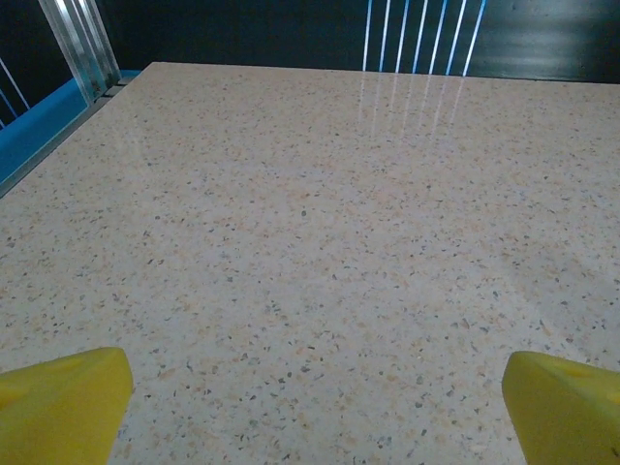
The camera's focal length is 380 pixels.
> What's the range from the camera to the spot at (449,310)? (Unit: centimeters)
About 20.2 cm.
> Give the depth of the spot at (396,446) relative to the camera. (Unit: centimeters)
About 15.5 cm.
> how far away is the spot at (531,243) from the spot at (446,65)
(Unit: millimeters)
About 263 mm.
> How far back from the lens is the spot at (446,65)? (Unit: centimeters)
About 41.5 cm.
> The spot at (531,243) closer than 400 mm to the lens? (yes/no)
Yes.
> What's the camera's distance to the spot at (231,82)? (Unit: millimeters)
About 408 mm.
